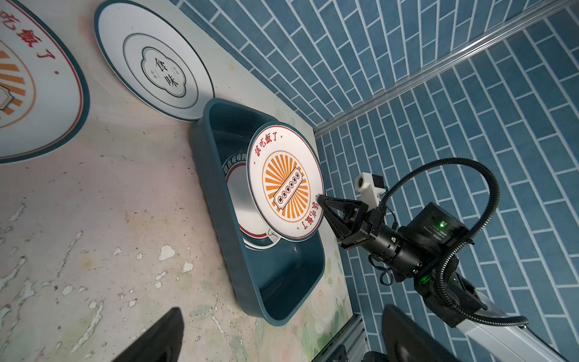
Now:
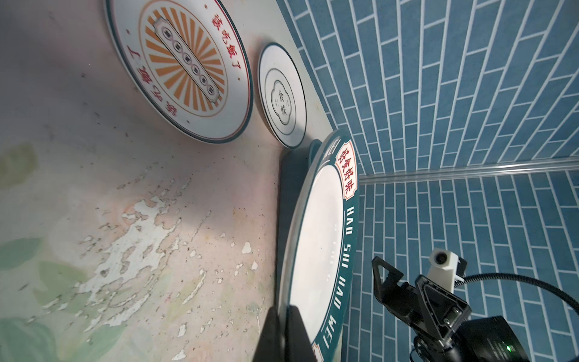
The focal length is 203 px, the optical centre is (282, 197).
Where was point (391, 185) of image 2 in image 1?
[353, 121]
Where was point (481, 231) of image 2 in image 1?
[452, 131]
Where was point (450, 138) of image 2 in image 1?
[391, 43]
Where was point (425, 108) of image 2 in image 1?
[349, 19]
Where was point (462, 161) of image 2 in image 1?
[415, 65]
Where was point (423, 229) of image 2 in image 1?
[396, 153]
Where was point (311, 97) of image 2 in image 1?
[216, 56]
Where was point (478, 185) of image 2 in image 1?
[438, 84]
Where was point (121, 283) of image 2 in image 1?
out of view
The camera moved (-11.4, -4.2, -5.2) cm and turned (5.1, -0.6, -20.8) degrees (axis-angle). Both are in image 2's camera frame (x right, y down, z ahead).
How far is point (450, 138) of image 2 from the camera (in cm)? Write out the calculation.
Same point in image 1: (391, 43)
Lens distortion: small, but non-square pixels can throw off triangulation
Estimated depth ~ 68.1 cm
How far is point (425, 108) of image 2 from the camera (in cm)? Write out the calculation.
Same point in image 1: (349, 19)
Lens distortion: small, but non-square pixels can throw off triangulation
Estimated depth ~ 59.6 cm
